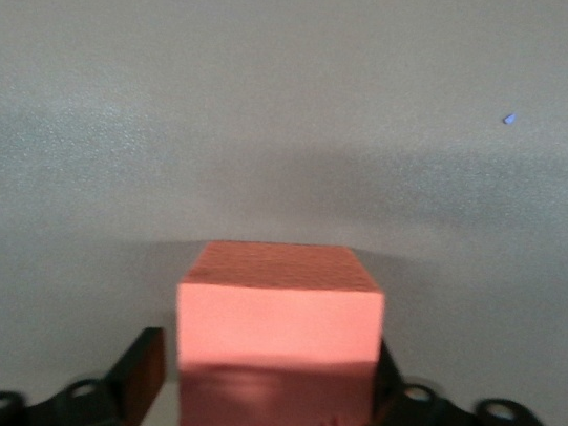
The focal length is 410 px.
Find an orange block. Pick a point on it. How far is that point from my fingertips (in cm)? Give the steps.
Where the fingertips would meet: pixel (262, 357), depth ≈ 16.4 cm
Orange block: pixel (280, 320), depth ≈ 11.9 cm
Forward = object depth − fingertip depth = 11.9 − 16.4 = -4.5 cm
Right of the fingertips ≈ 0.8 cm
Down from the fingertips ≈ -2.8 cm
Total distance = √(forward² + right² + down²) = √((-4.5)² + 0.8² + (-2.8)²) = 5.4 cm
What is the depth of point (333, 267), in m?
0.145
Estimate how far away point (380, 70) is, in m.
0.171
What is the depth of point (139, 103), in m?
0.170
